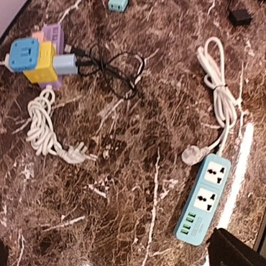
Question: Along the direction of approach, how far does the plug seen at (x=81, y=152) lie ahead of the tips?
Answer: 32.0 centimetres

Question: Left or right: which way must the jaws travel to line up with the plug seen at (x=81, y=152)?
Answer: left

